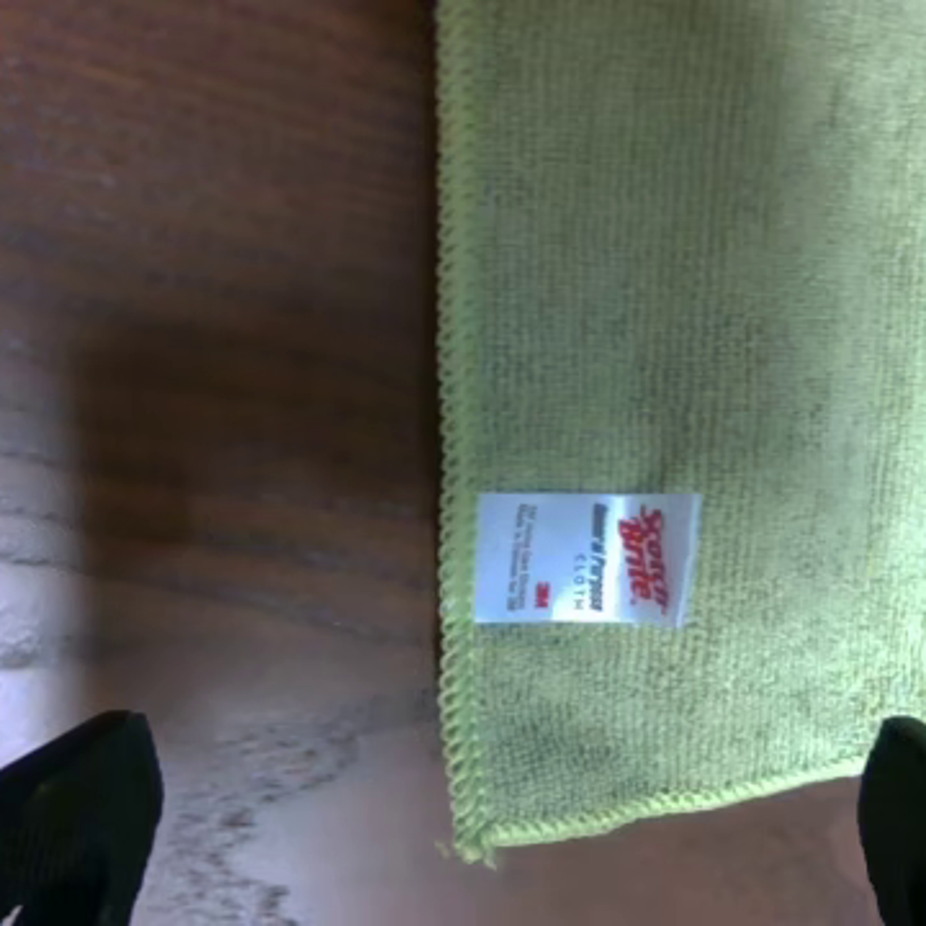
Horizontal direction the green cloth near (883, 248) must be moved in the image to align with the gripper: left.
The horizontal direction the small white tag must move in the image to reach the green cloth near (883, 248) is right.
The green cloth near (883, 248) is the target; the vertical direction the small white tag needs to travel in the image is up.
